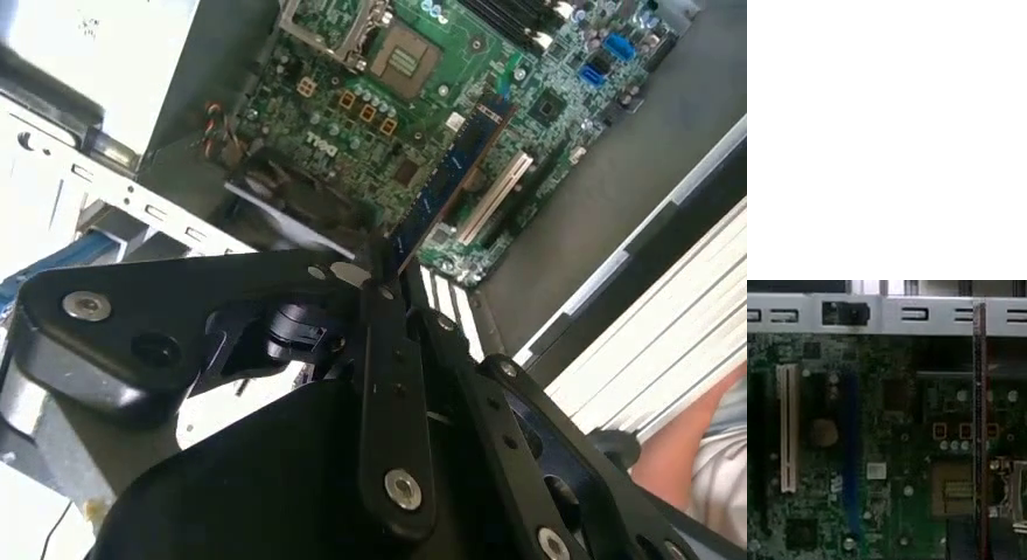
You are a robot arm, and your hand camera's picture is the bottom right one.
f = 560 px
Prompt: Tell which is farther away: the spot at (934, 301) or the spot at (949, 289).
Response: The spot at (949, 289).

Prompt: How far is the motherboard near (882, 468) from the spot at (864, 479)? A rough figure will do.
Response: 15 millimeters.

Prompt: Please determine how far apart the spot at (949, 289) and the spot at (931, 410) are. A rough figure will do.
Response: 87 millimeters.

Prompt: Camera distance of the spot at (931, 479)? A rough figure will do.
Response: 404 millimeters.

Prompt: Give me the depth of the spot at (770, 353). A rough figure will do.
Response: 392 millimeters.

